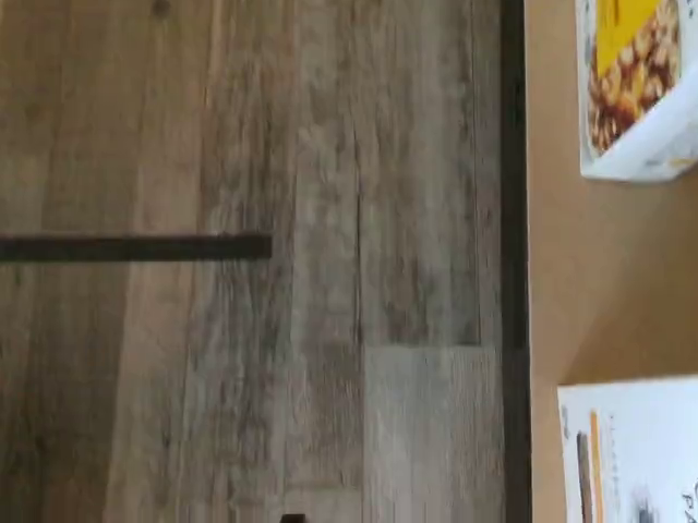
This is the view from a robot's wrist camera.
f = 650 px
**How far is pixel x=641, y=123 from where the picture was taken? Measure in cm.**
33.0

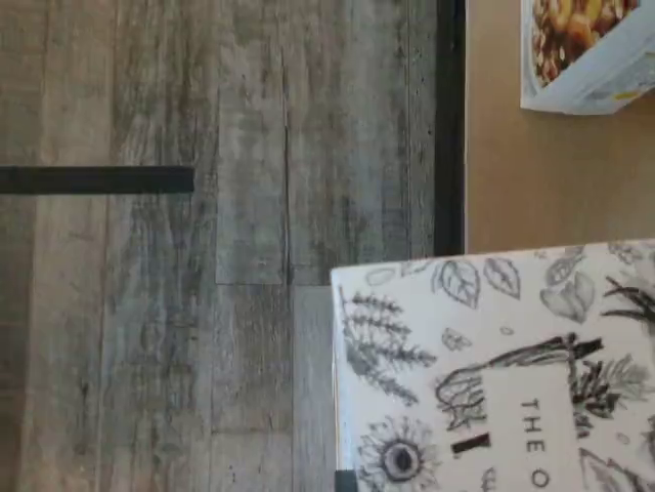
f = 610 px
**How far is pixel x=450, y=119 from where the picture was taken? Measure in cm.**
42.7

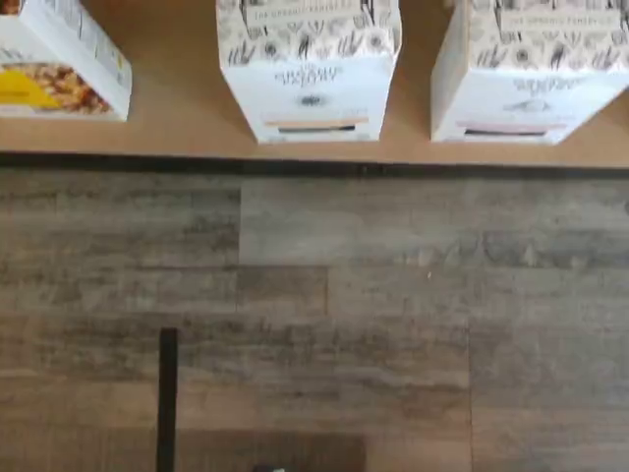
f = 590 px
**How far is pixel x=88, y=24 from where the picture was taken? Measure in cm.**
49.1

